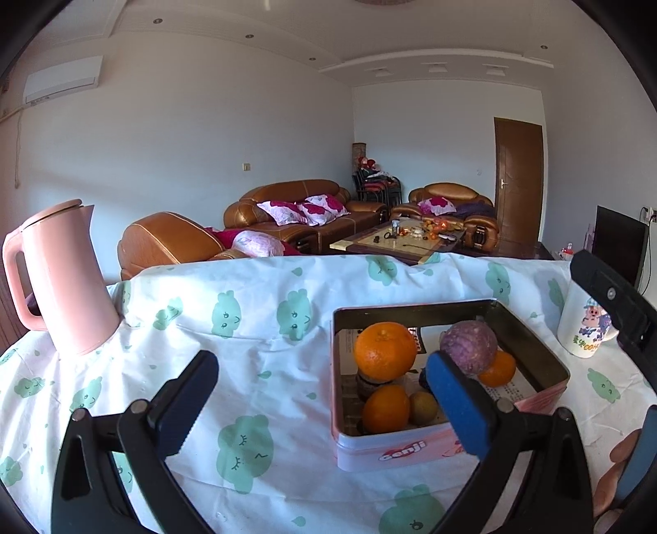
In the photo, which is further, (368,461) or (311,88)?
(311,88)

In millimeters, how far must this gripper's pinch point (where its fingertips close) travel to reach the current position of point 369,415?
72

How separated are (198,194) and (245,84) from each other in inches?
59.72

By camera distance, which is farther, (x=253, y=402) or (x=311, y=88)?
(x=311, y=88)

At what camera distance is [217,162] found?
2.31 m

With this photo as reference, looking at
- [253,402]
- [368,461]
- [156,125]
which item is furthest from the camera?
[156,125]

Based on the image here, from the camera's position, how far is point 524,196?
2.96 m

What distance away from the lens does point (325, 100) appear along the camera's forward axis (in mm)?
3381

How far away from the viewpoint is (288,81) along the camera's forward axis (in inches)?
105.80

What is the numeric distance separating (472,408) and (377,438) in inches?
2.99

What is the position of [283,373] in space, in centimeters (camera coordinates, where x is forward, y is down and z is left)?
(23.2, 9.0, 3.6)

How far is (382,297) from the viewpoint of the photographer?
296 millimetres

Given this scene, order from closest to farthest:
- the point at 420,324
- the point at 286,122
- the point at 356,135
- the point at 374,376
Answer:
1. the point at 374,376
2. the point at 420,324
3. the point at 286,122
4. the point at 356,135

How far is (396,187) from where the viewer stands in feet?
13.07

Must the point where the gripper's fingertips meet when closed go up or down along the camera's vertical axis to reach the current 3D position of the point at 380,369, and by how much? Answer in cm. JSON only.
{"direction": "down", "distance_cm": 2.8}

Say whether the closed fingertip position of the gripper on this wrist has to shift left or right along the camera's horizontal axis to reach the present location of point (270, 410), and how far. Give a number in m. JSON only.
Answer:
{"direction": "left", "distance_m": 0.042}

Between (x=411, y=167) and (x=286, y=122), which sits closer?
(x=286, y=122)

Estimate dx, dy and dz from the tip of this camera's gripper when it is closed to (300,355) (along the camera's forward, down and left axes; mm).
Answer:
(123, 43, 21)

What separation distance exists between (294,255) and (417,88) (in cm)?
405.1

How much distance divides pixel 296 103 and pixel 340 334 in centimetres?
375.0

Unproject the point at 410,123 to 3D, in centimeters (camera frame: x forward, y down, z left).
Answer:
(356.4, -274.8, -155.4)

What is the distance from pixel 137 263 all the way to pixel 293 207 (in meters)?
1.67

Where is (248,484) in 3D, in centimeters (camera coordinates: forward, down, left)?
(12.3, 13.8, 4.9)

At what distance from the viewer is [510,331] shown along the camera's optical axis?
0.22 m

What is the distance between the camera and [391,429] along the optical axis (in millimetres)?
146

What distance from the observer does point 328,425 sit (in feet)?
0.58

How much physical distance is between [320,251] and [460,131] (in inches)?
129.25
